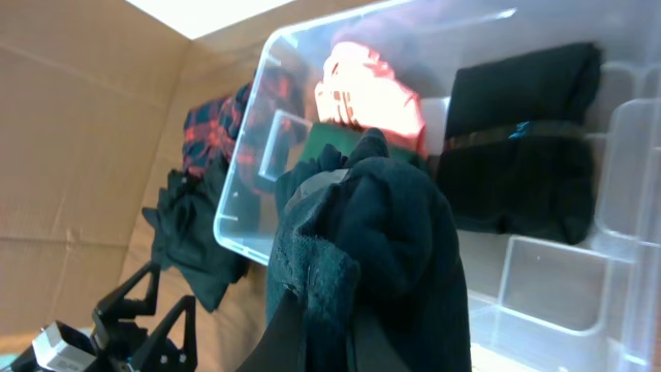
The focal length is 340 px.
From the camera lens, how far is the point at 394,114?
362 millimetres

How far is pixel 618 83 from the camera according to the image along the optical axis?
0.942 ft

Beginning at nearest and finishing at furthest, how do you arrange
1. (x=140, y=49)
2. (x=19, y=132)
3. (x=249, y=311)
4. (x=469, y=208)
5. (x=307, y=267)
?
(x=307, y=267) < (x=469, y=208) < (x=249, y=311) < (x=19, y=132) < (x=140, y=49)

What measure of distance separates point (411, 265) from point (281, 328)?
4.2 centimetres

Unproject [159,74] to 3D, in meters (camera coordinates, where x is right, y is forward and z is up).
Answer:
(-0.451, 0.895, 0.294)

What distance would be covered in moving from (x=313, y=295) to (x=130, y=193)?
37.21 inches

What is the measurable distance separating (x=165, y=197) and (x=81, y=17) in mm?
502

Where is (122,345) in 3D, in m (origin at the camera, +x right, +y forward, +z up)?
(-0.224, 0.362, -0.176)

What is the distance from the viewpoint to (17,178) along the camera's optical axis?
0.71 m

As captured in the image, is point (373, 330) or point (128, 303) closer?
point (373, 330)

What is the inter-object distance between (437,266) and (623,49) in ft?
0.99

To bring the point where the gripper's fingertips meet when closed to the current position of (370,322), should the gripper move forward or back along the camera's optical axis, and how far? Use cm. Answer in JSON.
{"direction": "back", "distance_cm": 2.2}

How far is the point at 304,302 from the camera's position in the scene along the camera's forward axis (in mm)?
81

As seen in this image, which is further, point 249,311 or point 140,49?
point 140,49

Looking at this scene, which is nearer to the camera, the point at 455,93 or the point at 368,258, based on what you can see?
the point at 368,258

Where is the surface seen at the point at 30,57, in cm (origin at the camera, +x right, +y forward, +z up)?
(-62.7, 70.2, 26.8)

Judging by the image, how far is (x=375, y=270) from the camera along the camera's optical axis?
89 millimetres

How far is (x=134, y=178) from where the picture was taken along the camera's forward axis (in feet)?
2.88

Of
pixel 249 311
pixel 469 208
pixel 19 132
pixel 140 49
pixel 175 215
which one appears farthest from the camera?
pixel 140 49

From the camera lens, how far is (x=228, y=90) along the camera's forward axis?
72.9 centimetres

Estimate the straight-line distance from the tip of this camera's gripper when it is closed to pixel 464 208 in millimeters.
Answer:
250

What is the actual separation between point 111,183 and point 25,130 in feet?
0.65

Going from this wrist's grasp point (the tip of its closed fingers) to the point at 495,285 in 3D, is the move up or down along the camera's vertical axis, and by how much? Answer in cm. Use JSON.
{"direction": "down", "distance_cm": 6.2}

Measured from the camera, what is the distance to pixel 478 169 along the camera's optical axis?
30.4cm

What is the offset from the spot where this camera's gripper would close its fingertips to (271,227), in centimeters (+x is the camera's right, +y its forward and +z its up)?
(-7.5, 35.4, -2.3)

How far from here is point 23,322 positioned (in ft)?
2.44

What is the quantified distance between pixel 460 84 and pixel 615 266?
211 millimetres
